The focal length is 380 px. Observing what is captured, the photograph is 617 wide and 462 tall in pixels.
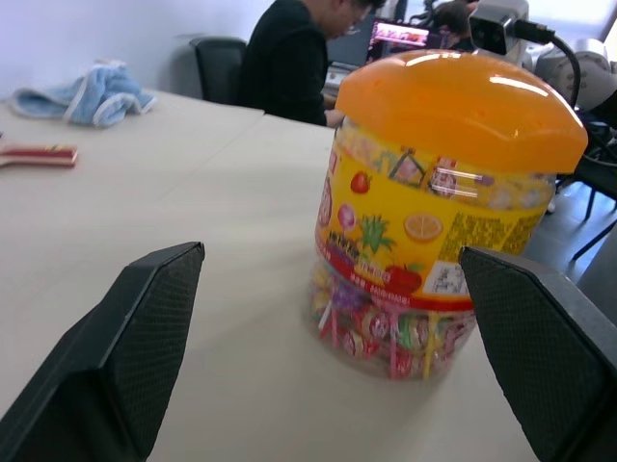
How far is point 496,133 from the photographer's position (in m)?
0.170

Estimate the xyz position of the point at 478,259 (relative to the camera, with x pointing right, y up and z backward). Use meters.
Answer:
(0.043, -0.007, -0.095)

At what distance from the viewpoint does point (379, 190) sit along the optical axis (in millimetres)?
204

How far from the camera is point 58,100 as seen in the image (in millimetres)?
604

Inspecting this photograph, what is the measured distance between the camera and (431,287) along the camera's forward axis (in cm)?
21.3

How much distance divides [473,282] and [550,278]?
0.081 feet

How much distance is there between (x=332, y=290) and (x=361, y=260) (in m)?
0.040

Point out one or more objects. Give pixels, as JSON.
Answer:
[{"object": "person", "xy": [288, 58]}]

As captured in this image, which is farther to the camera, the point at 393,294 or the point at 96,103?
the point at 96,103

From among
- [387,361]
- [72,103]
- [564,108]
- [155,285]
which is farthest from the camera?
[72,103]

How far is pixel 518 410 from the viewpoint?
0.074m

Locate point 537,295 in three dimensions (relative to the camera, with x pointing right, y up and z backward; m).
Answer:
(0.043, -0.012, -0.070)

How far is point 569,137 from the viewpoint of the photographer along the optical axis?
0.570 feet

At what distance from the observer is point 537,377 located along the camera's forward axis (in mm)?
68

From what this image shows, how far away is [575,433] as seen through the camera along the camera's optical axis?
2.38 inches

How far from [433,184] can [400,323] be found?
94 mm

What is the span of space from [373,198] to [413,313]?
75mm

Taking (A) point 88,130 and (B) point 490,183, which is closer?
(B) point 490,183
